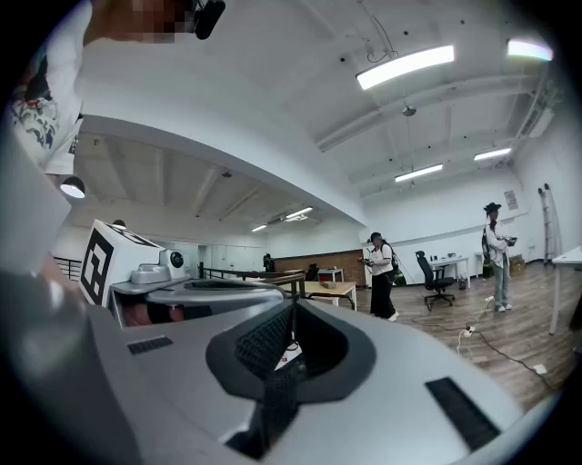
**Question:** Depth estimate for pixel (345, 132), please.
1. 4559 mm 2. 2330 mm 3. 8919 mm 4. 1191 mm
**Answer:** 2

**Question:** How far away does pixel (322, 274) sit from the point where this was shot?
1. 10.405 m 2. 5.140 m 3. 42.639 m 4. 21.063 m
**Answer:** 2

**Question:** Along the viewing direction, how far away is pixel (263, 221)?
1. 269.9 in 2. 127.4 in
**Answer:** 1

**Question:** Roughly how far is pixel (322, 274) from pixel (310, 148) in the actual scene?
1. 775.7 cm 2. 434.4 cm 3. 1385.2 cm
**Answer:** 2

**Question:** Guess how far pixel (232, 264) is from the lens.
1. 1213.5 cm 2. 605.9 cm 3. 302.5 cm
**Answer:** 2

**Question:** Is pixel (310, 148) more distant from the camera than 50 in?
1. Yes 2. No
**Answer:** 1

